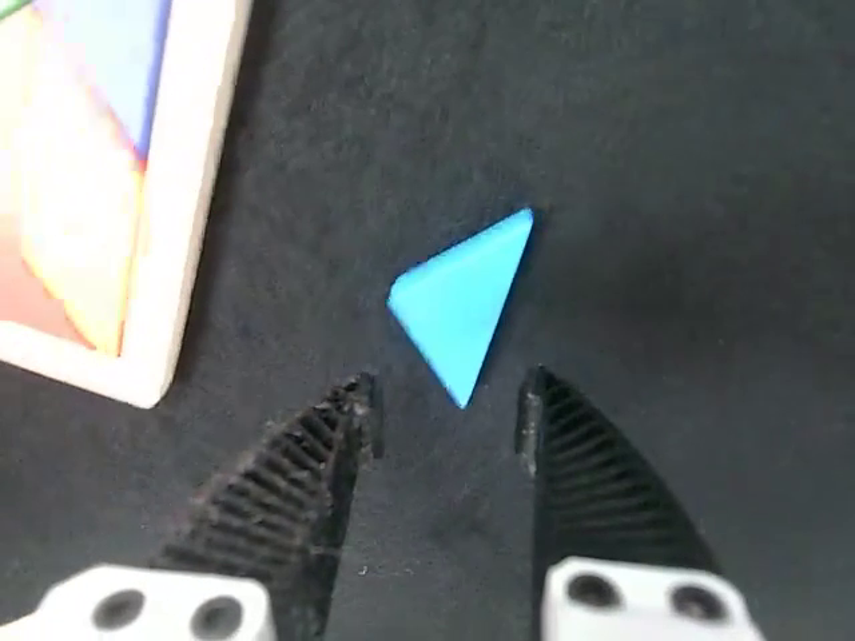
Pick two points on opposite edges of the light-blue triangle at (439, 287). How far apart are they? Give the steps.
Actual span ≈ 2.4 cm
Edge pixels: (402, 274), (503, 311)
Span in the image = sqrt((503 - 402)^2 + (311 - 274)^2) = 108 px
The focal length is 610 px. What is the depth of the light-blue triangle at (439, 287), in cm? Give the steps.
Distance from the camera = focal length * actual span / span in the image = 610 * 2.4 / 108 = 13.6 cm
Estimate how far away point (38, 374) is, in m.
0.165
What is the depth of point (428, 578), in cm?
19.5
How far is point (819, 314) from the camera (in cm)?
14.3
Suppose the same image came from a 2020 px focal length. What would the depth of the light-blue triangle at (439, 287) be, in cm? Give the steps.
Distance from the camera = focal length * actual span / span in the image = 2020 * 2.4 / 108 = 44.9 cm
